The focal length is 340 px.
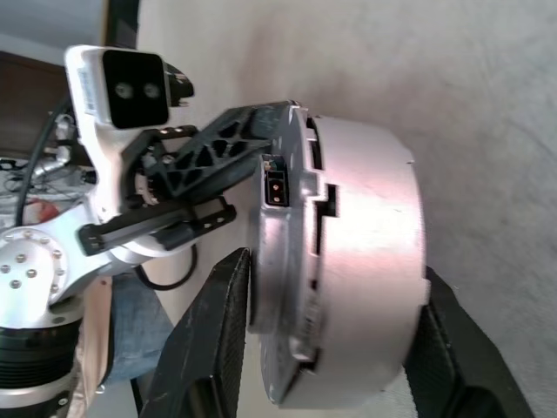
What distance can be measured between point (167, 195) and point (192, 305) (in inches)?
4.00

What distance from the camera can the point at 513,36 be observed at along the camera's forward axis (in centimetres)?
10.8

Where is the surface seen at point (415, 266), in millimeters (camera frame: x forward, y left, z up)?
(71, -29, -12)

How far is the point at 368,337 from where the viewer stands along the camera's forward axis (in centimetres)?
7.2

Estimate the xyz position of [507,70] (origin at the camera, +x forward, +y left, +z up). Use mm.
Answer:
(108, -75, 44)

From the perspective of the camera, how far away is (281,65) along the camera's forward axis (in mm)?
211

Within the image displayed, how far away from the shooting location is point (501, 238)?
0.10 m

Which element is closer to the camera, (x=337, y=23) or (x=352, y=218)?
(x=352, y=218)

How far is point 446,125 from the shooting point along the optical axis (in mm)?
123

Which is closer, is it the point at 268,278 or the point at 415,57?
the point at 268,278

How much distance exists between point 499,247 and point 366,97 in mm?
84

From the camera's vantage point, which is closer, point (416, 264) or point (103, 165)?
point (416, 264)

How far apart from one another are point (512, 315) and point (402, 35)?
4.46 inches

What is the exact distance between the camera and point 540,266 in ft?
0.32

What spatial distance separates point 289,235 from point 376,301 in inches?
1.00

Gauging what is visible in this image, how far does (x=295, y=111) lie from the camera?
94 millimetres

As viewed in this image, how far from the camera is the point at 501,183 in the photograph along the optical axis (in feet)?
0.35
